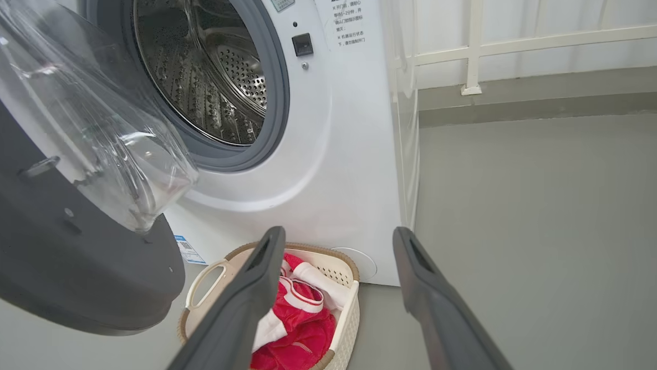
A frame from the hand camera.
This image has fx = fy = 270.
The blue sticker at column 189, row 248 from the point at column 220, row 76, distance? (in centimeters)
45.4 cm.
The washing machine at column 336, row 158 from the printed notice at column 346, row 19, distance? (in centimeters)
17.1 cm.
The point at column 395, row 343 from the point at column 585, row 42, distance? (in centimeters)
116.3 cm.
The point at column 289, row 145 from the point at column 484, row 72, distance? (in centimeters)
106.1 cm.
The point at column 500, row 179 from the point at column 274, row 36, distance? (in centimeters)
69.8 cm.
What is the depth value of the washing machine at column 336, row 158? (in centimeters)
38.7 cm.
